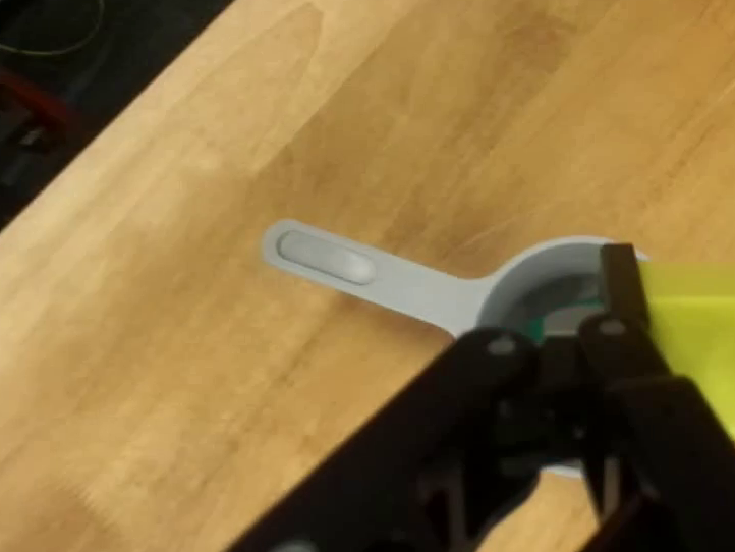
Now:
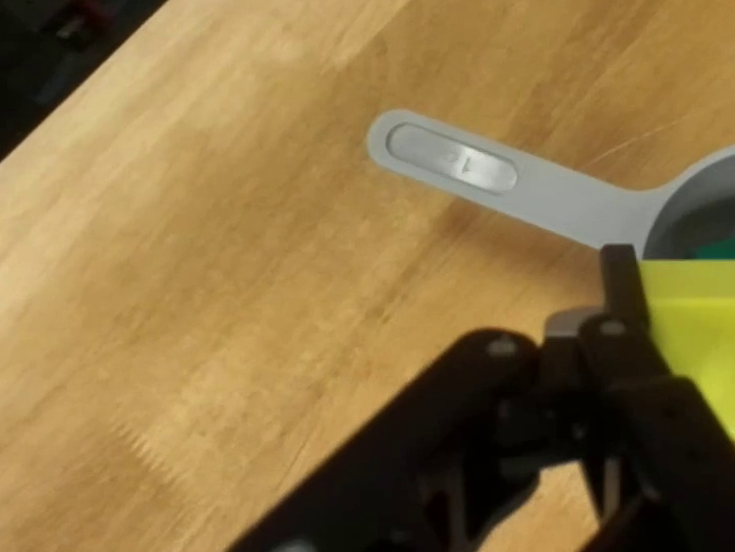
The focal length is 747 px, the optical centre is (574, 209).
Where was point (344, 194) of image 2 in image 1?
[256, 280]
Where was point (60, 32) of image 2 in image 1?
[23, 140]
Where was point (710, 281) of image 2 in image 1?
moved
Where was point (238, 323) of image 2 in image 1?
[168, 390]
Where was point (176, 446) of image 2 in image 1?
[116, 495]
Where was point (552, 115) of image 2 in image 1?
[427, 210]
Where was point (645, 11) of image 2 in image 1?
[504, 122]
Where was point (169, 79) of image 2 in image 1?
[112, 189]
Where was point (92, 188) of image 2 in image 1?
[47, 282]
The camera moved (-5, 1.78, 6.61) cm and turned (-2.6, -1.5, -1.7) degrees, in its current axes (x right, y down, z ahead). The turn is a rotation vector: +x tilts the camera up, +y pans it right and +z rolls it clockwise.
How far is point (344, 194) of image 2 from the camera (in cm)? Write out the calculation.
In image 1: (256, 280)
Lens distortion: small
With the camera's turn undone = (256, 280) rotated by (2.6, 1.5, 1.7) degrees = (278, 236)
Disparity in x = 278 − 344 = -66 px
Pixels from centre = 278 − 574 = -296 px
Depth = (focal length × move right − pixels from centre × move ahead) ÷ disparity = (747 × (-5) − (-296) × 6.61) ÷ (-66) = (-3735 − (-1956.56)) ÷ (-66) = -1778.44 ÷ (-66) = 26.9 cm
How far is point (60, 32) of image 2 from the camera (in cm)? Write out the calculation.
In image 1: (23, 140)
Lens distortion: small
With the camera's turn undone = (23, 140) rotated by (2.6, 1.5, 1.7) degrees = (52, 91)
Disparity in y = 91 − 32 = 59 px
Pixels from centre = 91 − 209 = -118 px
Depth = (focal length × move down − pixels from centre × move ahead) ÷ disparity = (747 × 1.78 − (-118) × 6.61) ÷ 59 = (1329.66 − (-779.98)) ÷ 59 = 2109.64 ÷ 59 = 35.8 cm
